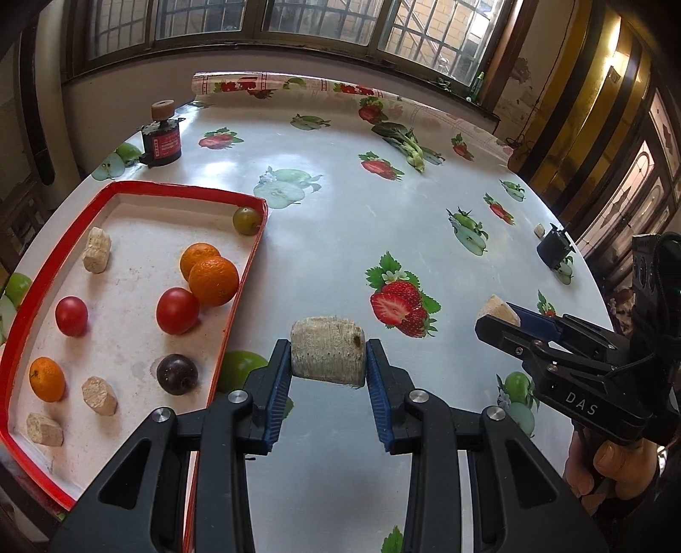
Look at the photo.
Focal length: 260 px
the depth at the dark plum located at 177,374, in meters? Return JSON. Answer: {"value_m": 0.135}
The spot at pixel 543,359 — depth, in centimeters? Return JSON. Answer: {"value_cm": 10.6}
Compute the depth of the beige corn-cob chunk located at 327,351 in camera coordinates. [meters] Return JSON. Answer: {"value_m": 0.103}
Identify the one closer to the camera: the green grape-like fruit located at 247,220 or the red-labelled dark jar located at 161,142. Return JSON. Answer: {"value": "green grape-like fruit"}
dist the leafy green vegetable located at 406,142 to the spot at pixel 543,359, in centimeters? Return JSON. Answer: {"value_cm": 47.8}
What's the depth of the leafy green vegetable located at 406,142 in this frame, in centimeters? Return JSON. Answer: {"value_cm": 45.9}
